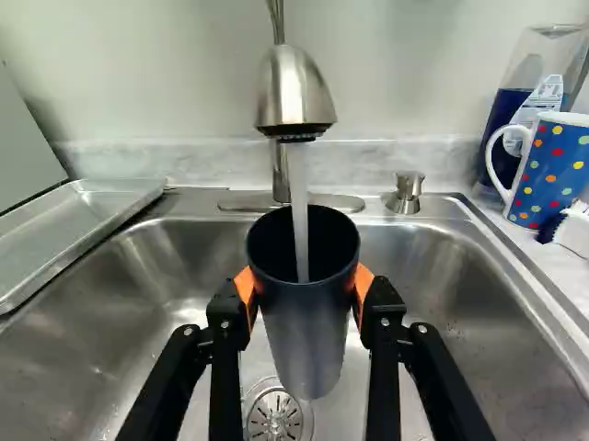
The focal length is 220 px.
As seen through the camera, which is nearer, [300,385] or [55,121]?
[300,385]

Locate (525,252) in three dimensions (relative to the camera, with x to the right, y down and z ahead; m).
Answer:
(0.280, 0.029, 0.272)

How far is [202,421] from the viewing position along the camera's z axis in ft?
1.028

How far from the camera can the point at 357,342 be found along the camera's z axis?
1.254 feet

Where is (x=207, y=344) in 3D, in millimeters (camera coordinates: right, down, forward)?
(-51, 61, 117)

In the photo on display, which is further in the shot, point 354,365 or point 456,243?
point 354,365

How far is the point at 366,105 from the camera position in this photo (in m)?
0.382

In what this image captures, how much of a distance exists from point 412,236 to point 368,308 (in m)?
0.241

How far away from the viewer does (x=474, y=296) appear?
0.925 feet

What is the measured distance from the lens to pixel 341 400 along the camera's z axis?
0.327 meters

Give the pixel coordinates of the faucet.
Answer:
(295, 87)

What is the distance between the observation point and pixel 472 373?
281 millimetres

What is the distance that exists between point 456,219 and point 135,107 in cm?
60.6

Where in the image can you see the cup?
(305, 336)

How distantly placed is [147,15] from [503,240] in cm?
63.2

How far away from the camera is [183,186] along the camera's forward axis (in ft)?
1.513

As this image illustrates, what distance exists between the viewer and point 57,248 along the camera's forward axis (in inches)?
12.01

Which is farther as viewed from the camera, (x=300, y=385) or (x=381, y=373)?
(x=300, y=385)

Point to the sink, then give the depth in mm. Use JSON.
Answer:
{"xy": [137, 302], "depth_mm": 356}

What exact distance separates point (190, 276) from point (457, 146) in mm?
536
